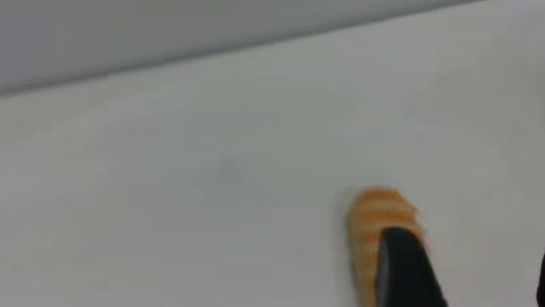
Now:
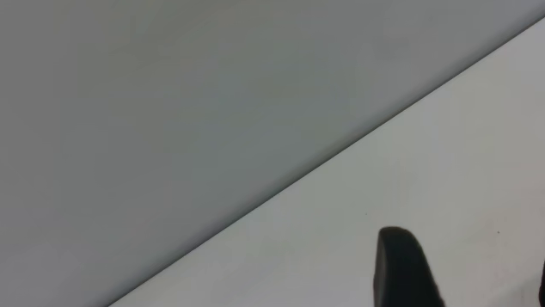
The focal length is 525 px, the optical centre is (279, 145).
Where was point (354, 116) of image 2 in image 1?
[360, 7]
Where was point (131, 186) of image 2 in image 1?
out of view
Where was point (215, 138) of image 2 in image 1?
out of view
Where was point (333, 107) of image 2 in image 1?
out of view
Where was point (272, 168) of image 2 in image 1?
[283, 21]
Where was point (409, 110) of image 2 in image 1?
[402, 20]
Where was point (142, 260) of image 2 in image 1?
[156, 51]
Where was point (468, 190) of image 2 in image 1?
[424, 83]
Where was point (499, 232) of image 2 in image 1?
[435, 115]
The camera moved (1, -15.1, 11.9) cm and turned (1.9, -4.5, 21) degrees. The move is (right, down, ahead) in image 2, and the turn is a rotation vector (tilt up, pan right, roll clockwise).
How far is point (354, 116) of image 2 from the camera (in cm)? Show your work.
In image 1: (360, 7)
Lens distortion: small
With the camera's turn undone = (360, 7) rotated by (-1.9, 4.5, -21) degrees = (349, -4)
Parallax in y = -4 - 116 = -120 px
Pixels from centre = -4 - 145 = -149 px
Depth = (focal length * move down - pixels from centre * move ahead) / parallax = (525 * (-15.1) - (-149) * 11.9) / (-120) = (-7927.5 - (-1773.1)) / (-120) = -6154.4 / (-120) = 51.3 cm
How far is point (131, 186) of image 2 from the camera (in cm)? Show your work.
In image 1: out of view, so can't triangulate
Depth by eye ≈ 43.9 cm
